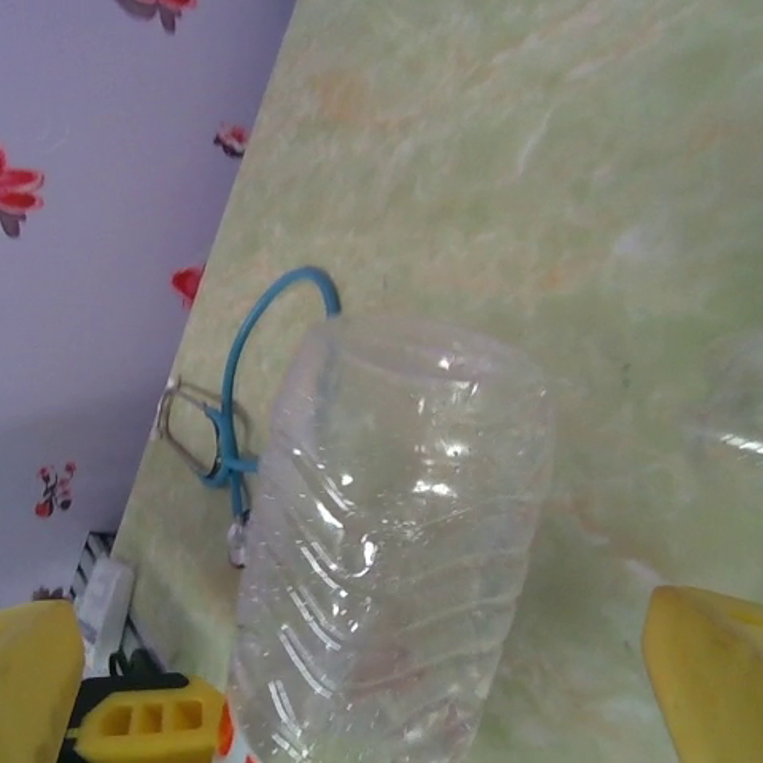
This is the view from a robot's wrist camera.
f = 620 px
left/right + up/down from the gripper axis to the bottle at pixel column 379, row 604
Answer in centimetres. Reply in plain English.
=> It's 0.4 cm to the right and 2.4 cm down in the gripper's frame.
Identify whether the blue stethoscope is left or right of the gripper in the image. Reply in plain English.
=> From what I can see, left.
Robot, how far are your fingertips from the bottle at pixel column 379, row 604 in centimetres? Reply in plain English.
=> I estimate 3.8 cm.
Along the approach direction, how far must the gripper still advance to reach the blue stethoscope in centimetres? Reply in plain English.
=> Approximately 35.8 cm.
